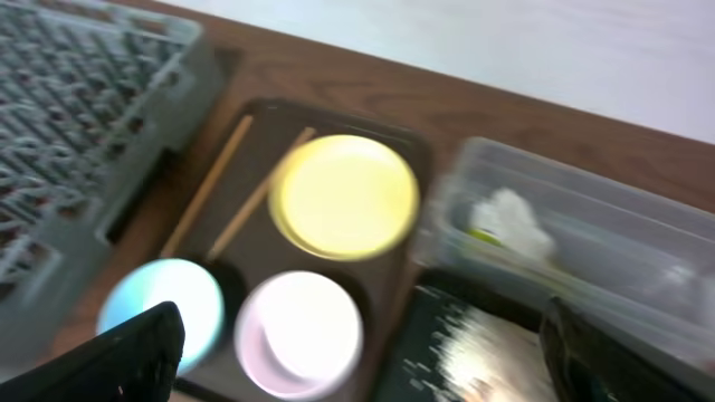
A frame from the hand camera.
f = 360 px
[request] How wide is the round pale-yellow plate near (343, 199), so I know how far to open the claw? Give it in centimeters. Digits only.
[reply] 19.1
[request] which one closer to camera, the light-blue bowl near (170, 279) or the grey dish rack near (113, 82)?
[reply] light-blue bowl
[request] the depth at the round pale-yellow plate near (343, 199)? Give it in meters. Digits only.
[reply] 0.482
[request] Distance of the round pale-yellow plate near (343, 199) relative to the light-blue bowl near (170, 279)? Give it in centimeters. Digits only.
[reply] 22.6
